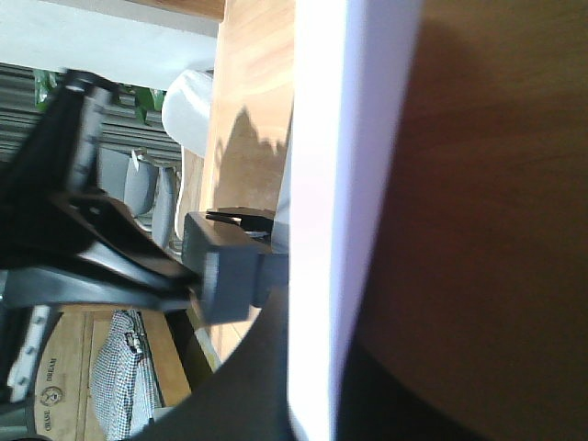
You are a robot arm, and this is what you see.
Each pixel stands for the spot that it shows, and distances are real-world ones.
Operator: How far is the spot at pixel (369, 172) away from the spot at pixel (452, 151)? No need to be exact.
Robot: My estimate is 93 millimetres.
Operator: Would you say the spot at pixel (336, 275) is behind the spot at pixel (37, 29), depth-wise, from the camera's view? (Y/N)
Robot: N.
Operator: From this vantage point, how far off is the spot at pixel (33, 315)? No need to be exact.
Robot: Around 218 millimetres.
